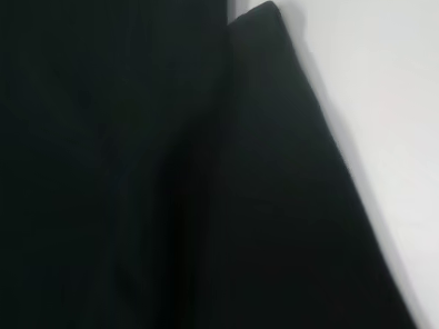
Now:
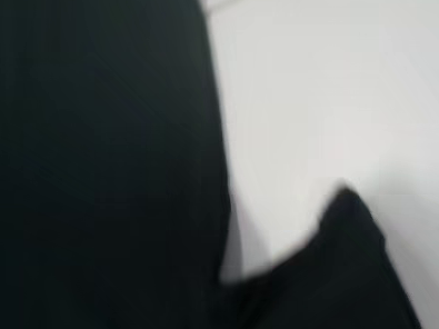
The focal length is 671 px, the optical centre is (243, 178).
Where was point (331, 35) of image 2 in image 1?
out of view
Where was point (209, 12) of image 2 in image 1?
out of view
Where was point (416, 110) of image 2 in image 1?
out of view
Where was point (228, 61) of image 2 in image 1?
out of view
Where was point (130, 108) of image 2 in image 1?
out of view
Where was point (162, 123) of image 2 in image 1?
out of view
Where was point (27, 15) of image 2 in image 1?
out of view
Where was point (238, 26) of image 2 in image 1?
out of view
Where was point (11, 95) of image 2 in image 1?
out of view
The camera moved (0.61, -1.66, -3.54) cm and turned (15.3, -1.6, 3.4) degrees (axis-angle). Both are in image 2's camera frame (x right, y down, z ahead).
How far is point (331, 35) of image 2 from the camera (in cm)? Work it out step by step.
Match in image 1: out of view, so can't triangulate
Depth ≈ 35.1 cm
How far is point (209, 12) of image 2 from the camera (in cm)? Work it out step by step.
Match in image 1: out of view, so can't triangulate
Depth ≈ 40.4 cm
